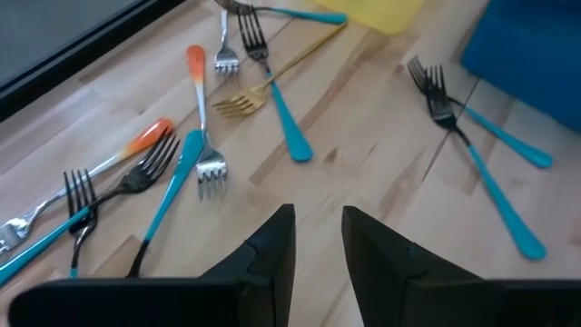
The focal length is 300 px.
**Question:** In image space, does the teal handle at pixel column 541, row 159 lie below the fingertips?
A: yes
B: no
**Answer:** B

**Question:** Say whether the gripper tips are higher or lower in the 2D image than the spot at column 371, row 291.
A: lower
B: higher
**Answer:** B

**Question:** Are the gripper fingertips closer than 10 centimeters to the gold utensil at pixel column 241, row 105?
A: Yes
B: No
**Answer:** B

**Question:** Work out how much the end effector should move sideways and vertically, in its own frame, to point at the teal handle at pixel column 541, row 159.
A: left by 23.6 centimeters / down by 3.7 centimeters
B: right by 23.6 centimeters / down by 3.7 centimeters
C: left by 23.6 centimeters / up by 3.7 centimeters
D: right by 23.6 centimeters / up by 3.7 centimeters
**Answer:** B

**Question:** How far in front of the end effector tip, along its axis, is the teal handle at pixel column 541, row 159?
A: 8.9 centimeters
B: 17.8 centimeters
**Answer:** B

